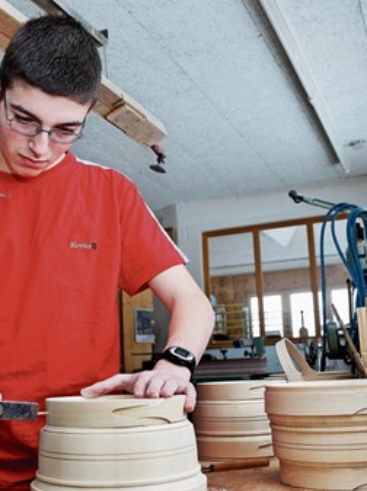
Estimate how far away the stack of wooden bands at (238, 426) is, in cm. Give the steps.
Endpoints: (234, 380), (234, 459)
Real size ≈ 16.2 cm
Size in pixels = 459 - 380 = 79 px
Focal length ≈ 590 px
Depth = focal length * real size / size in pixels = 590 * 16.2 / 79 = 121.0 cm
